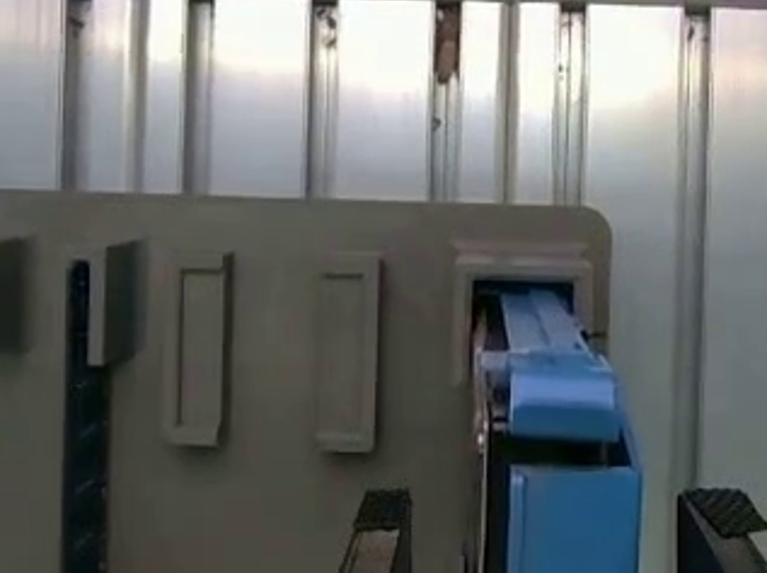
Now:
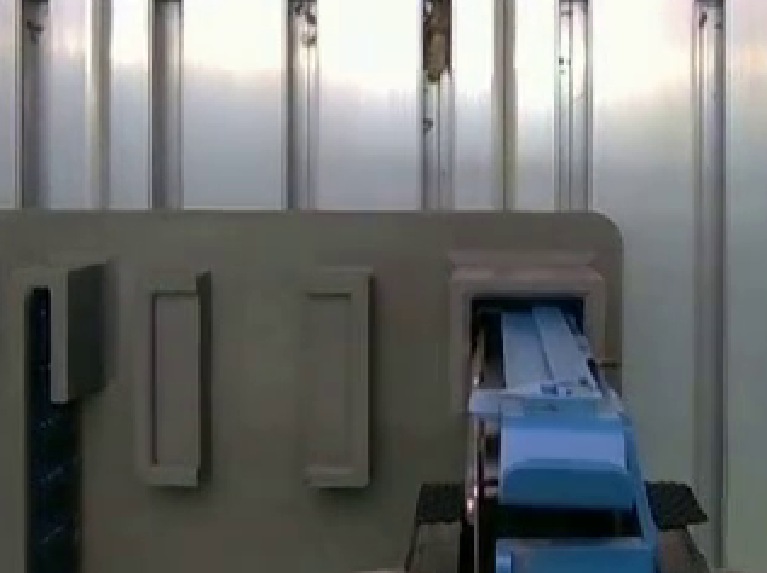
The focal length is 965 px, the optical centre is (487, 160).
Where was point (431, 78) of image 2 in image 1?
[441, 81]
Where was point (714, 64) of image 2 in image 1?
[700, 74]
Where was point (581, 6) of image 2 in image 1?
[580, 18]
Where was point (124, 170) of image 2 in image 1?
[157, 157]
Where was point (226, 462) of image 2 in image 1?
[243, 427]
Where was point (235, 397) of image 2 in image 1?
[254, 367]
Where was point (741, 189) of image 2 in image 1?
[722, 190]
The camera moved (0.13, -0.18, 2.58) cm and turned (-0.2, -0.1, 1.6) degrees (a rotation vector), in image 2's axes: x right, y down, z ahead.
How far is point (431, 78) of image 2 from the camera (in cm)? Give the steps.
Match in image 1: (441, 81)
Lens distortion: small
Corrected for the turn = (441, 81) rotated by (0.2, 0.1, -1.6) degrees = (440, 79)
Shift in x = 440 - 431 = 9 px, too small to triangulate
Depth by eye ≈ 28.4 cm
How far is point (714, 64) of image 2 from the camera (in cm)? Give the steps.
Match in image 1: (700, 74)
Lens distortion: small
Corrected for the turn = (700, 74) rotated by (0.2, 0.1, -1.6) degrees = (699, 65)
Shift in x = 699 - 714 = -15 px
Pixels from centre = 699 - 487 = 212 px
Depth = (focal length * move right - pixels from centre * move ahead) / shift = (965 * 0.13 - 212 * 2.58) / (-15) = (125.45 - 546.96) / (-15) = -421.51 / (-15) = 28.1 cm
